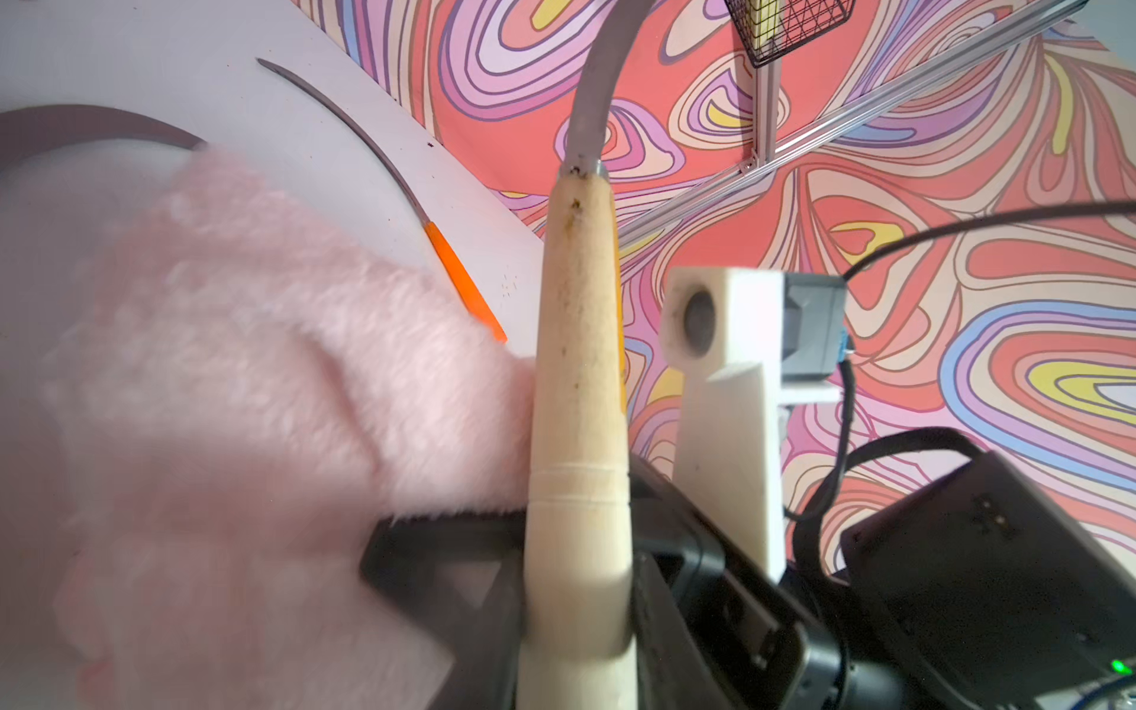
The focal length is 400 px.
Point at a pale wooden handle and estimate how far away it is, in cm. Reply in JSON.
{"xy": [577, 649], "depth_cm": 6.9}
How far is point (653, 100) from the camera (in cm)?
63.0
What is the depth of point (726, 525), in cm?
12.4
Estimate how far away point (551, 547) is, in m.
0.08
